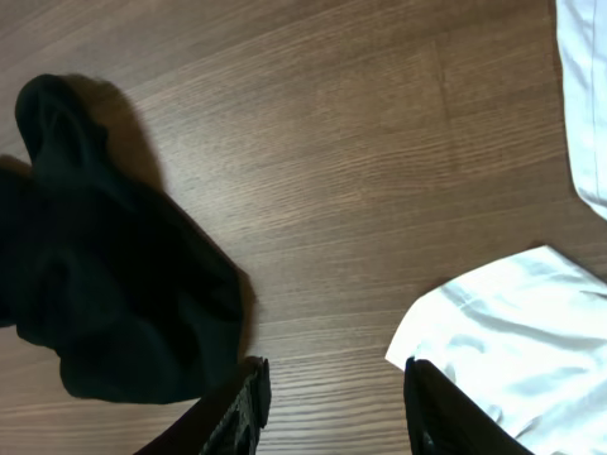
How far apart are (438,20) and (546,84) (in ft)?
0.28

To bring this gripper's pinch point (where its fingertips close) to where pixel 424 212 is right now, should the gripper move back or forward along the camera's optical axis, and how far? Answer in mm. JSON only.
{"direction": "forward", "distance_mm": 214}

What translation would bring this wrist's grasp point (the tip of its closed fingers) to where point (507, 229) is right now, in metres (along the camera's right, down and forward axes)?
(0.143, -0.033, 0.195)

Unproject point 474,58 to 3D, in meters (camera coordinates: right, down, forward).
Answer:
(0.120, -0.118, 0.276)

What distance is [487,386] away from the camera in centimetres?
31.3

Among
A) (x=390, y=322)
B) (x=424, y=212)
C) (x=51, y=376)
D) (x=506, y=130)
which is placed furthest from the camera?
(x=51, y=376)

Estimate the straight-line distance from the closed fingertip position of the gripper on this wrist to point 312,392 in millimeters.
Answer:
304

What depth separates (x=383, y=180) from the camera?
0.31 metres

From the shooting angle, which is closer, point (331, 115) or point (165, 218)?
point (331, 115)

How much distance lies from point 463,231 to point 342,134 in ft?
0.39

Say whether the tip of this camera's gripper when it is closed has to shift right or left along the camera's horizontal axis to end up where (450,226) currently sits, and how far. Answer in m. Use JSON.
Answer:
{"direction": "right", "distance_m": 0.105}

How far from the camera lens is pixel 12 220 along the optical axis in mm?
423

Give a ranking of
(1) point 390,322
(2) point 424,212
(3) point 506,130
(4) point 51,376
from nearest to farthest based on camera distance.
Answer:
(3) point 506,130 → (2) point 424,212 → (1) point 390,322 → (4) point 51,376

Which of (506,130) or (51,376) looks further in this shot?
(51,376)

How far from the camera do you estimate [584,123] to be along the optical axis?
10.11 inches

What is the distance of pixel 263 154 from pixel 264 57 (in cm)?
7.7

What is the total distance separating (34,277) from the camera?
40.6cm

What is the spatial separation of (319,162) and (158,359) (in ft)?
0.74

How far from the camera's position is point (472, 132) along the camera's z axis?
0.28 metres

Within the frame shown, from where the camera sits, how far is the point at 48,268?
39.8cm

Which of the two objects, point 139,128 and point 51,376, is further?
point 51,376

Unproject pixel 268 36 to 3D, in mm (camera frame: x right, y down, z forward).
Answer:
(-27, -150, 324)

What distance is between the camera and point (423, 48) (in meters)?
0.29

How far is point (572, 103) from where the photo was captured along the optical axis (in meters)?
0.26

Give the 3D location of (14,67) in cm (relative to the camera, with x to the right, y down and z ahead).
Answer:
(-27.9, -15.5, 41.7)

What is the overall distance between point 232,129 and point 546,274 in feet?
0.89

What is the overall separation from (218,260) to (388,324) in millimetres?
161
